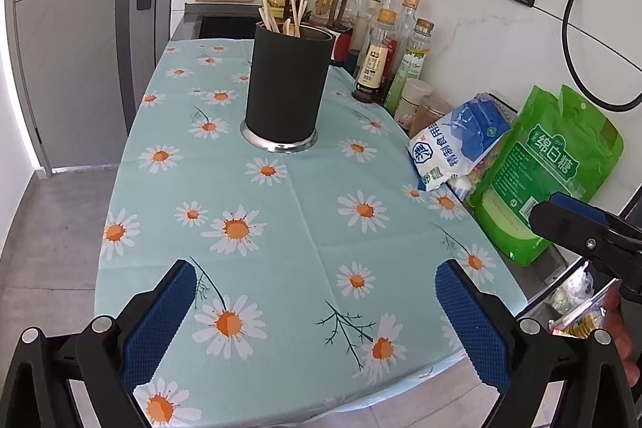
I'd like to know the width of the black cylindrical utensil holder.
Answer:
Maybe 101 millimetres.
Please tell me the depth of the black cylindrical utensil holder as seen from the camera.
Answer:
358 millimetres or so.
